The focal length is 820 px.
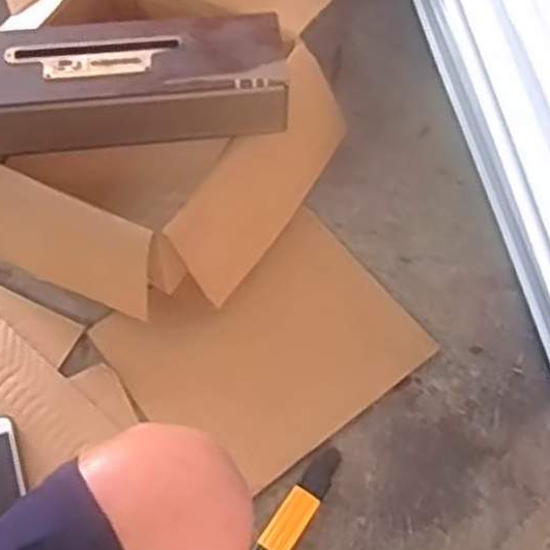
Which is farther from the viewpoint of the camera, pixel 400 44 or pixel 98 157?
pixel 400 44

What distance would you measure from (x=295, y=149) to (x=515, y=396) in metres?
0.366

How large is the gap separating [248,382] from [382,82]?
1.523ft

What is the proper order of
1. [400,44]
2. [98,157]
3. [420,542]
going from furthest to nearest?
[400,44]
[98,157]
[420,542]

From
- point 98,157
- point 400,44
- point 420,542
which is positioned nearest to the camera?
point 420,542

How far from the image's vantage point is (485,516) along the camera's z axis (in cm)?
84.3

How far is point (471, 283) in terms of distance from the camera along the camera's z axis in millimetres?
962

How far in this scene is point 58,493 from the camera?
0.438m

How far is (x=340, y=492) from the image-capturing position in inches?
33.40

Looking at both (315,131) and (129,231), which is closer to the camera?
(129,231)

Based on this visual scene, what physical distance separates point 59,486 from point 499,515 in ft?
1.782

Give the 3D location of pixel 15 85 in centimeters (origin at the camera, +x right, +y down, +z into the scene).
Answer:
(-25.7, -18.8, 81.3)

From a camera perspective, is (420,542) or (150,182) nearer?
(420,542)

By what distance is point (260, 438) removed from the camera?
874 mm

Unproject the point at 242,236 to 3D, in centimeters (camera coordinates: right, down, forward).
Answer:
(-3.5, -4.3, 91.4)

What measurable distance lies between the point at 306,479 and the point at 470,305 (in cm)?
27.7

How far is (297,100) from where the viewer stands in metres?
0.937

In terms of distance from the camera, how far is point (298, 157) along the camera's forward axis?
94.3 cm

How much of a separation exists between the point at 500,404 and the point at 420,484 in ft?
0.412

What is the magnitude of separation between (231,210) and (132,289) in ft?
0.438

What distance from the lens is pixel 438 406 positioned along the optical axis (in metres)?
0.890

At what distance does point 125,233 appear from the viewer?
2.743 feet

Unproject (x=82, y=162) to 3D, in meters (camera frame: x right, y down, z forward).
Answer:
(-0.219, -0.129, 0.938)
